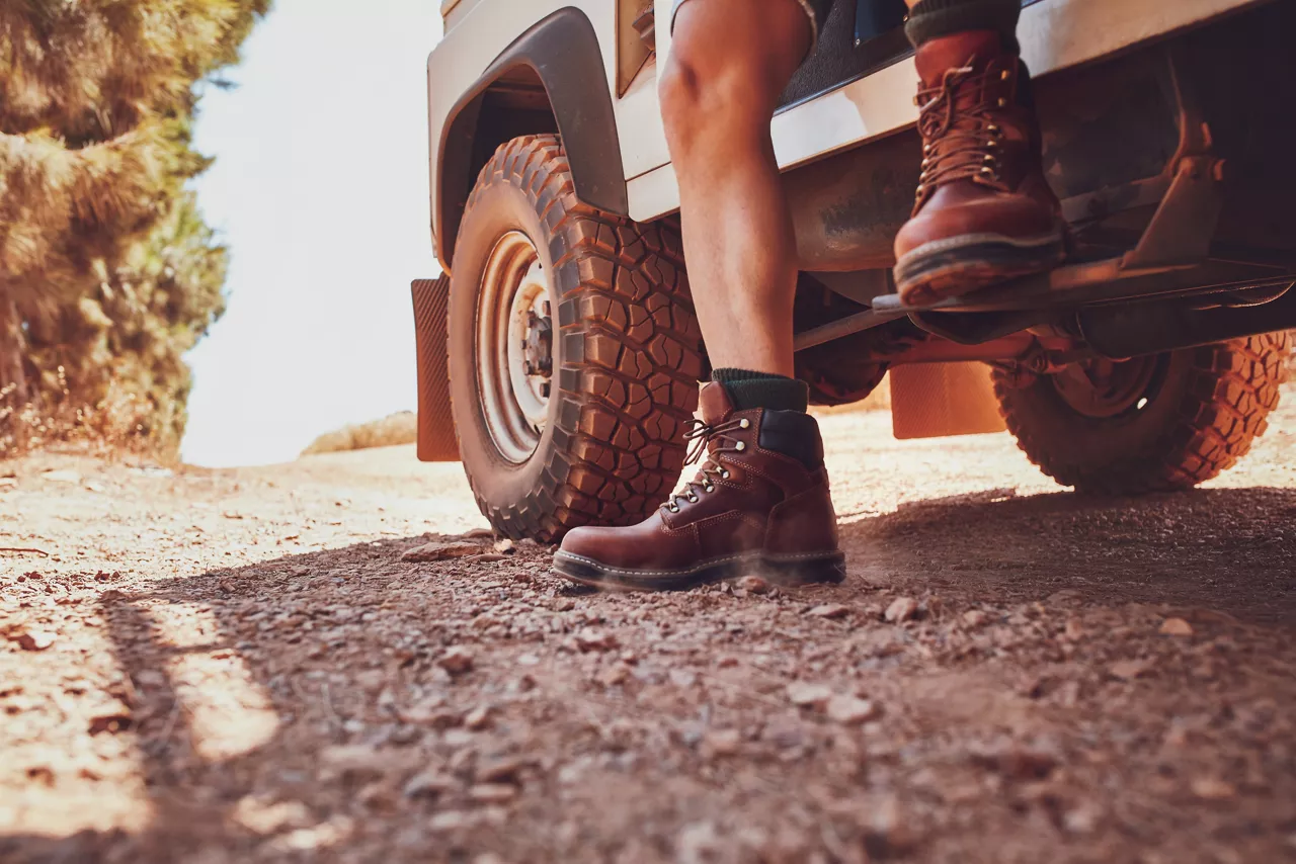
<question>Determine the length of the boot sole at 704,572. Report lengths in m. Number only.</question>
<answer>0.33</answer>
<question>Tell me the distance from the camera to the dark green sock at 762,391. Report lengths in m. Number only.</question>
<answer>1.52</answer>
